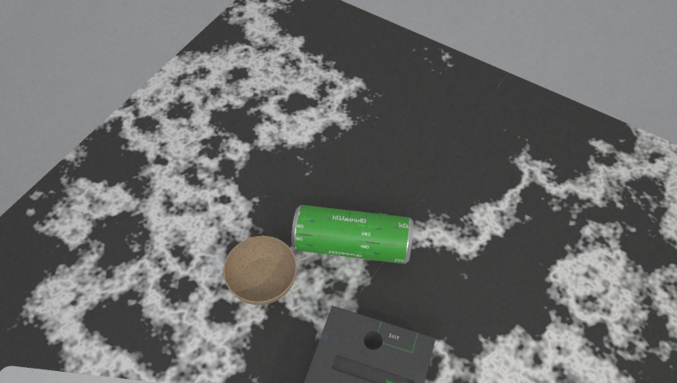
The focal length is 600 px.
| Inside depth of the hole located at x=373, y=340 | 0.025 m |
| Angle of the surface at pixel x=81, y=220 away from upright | 90° |
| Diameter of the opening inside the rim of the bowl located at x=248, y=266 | 0.077 m |
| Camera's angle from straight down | 32° |
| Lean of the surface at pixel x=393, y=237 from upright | 66° |
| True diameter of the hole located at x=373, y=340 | 0.019 m |
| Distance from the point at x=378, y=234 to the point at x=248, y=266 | 0.154 m |
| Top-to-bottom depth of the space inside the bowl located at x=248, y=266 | 0.028 m |
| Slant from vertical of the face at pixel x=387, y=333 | 90° |
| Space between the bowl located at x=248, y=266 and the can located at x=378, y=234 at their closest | 0.007 m |
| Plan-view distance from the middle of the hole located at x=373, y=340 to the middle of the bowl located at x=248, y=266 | 0.147 m |
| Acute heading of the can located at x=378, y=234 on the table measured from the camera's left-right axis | 8° |
